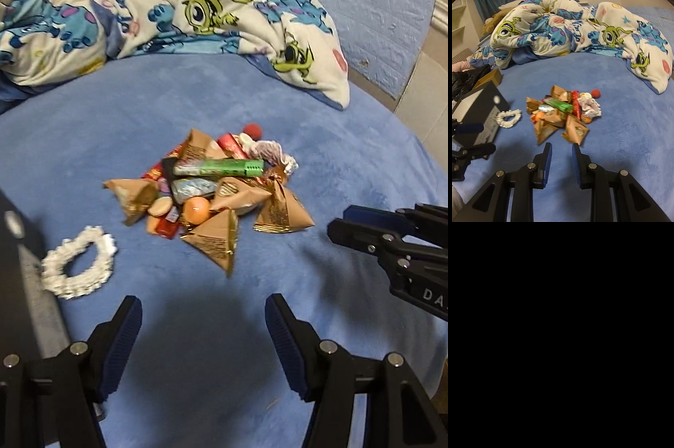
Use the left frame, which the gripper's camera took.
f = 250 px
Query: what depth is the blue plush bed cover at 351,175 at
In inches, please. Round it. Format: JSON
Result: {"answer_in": 11}
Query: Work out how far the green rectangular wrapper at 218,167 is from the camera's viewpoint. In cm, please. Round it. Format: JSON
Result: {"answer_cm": 22}
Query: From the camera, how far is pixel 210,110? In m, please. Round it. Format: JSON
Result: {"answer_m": 0.34}
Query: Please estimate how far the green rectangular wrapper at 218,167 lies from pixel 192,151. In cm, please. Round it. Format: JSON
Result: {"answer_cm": 4}
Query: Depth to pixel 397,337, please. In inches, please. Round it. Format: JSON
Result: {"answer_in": 7}
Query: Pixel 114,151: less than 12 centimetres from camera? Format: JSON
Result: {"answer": false}
